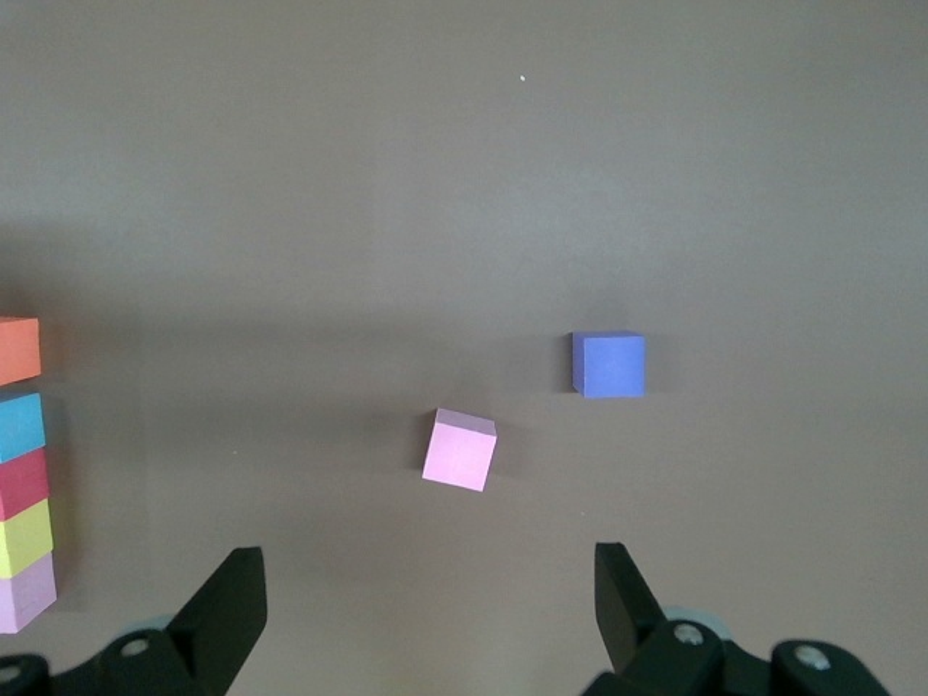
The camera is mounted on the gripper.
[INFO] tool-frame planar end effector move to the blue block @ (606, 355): Right by 149 mm, then up by 10 mm.
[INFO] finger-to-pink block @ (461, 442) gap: 398 mm.
